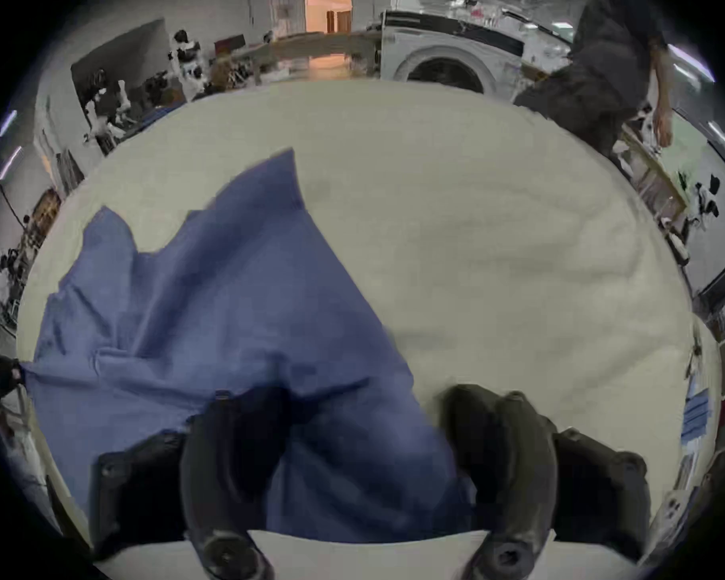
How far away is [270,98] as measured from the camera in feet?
1.104

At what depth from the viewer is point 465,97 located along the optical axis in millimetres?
340

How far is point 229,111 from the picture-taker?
1.060ft

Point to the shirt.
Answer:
(217, 304)

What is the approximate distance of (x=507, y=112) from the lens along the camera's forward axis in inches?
12.56

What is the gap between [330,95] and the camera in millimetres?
313
